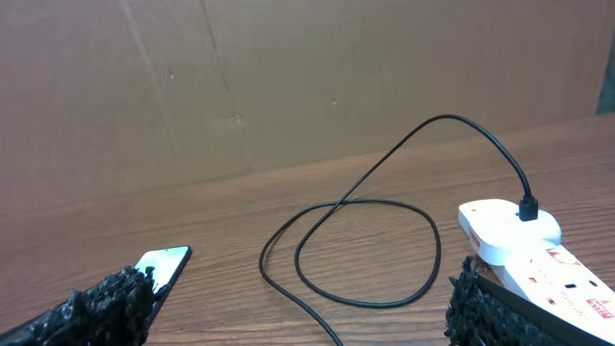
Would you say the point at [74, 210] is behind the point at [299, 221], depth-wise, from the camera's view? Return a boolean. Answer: true
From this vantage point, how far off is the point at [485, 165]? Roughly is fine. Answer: approx. 493 millimetres
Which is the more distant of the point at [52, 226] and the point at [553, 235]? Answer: the point at [52, 226]
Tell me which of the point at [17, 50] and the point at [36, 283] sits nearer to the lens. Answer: the point at [36, 283]
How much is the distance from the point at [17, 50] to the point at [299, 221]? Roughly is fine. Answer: approx. 627 millimetres
